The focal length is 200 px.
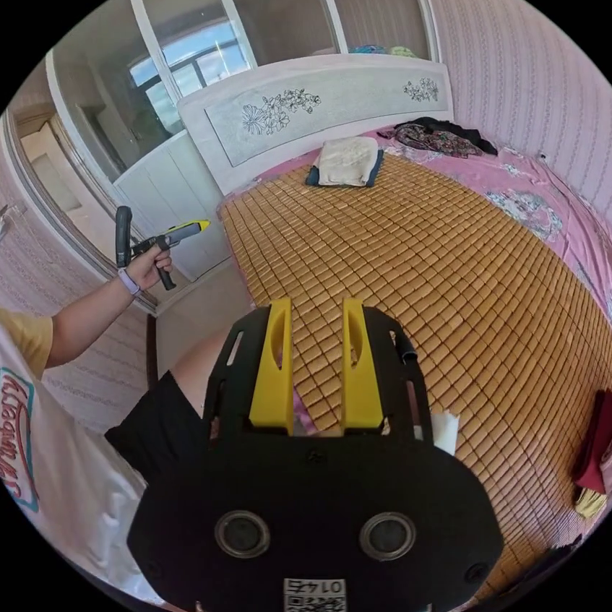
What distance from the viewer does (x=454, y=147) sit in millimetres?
629

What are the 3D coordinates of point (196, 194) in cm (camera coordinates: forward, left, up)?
(93.8, 61.5, 61.0)

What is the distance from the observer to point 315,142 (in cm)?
85.1

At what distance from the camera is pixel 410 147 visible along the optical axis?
2.409 ft

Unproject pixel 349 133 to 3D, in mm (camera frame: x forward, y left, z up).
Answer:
(862, -226, 953)

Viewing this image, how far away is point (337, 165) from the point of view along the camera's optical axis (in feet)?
2.08

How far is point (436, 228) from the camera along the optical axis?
447 mm

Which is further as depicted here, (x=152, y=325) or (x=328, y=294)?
(x=152, y=325)

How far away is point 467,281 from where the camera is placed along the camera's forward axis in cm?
35.7

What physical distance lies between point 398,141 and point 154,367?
2.17 meters

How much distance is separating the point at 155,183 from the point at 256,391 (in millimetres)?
1257

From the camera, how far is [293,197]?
0.68m

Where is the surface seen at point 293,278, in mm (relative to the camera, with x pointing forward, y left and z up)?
(478, 30, 65)

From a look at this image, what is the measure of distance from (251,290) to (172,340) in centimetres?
131.0

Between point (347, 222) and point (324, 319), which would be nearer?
point (324, 319)

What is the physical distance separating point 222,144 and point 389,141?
2.750 ft

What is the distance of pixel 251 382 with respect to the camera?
0.07m

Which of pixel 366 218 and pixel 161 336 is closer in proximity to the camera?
pixel 366 218

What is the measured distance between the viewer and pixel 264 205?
0.70m

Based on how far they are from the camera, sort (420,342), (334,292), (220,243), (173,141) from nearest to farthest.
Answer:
(420,342), (334,292), (173,141), (220,243)

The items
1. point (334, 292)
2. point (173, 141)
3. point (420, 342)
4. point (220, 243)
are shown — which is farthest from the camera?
point (220, 243)

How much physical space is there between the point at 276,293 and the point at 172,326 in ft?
4.72

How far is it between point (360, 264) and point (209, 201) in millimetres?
1008
